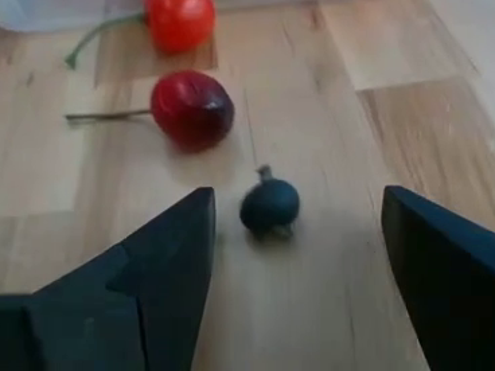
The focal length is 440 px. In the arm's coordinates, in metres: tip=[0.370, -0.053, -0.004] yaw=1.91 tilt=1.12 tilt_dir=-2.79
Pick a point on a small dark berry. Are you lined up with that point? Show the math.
Small dark berry: pixel (269, 207)
Where the gripper would land if lowered vertically: (303, 223)
Gap right in the picture ≈ -0.008 m
Gap up in the picture ≈ 0.001 m
Picture right, in the arm's axes = (cos(yaw), sin(yaw)) = (cos(1.91), sin(1.91)) = (-0.333, 0.943)
Picture up, in the arm's axes = (-sin(yaw), cos(yaw)) = (-0.943, -0.333)
Move = gap right * picture right + gap up * picture up = -0.008 * (-0.333, 0.943) + 0.001 * (-0.943, -0.333) = (0.002, -0.008) m
New position = tip + move = (0.370, -0.053) + (0.002, -0.008) = (0.372, -0.061) m
Distance to move = sqrt(0.002^2 + (-0.008)^2) = 0.008 m
Lined up (within 0.02 m)? 0.008 < 0.02, so yes
